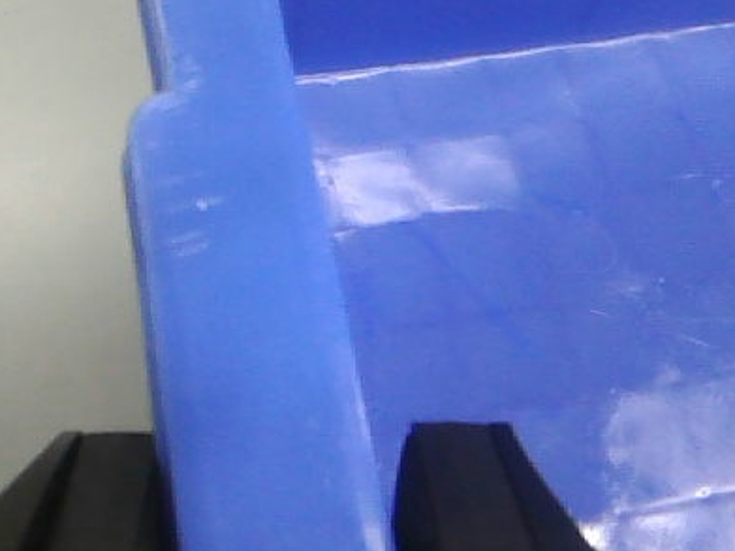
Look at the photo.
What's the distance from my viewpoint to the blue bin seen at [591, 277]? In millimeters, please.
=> Around 302 mm.
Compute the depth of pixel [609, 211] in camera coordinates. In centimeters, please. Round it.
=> That's 31 cm.
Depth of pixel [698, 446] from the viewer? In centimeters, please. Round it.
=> The depth is 29 cm.
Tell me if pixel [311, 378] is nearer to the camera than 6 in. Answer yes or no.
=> yes
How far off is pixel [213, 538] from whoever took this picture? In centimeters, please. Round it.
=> 9 cm, roughly.
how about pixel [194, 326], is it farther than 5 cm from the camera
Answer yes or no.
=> yes
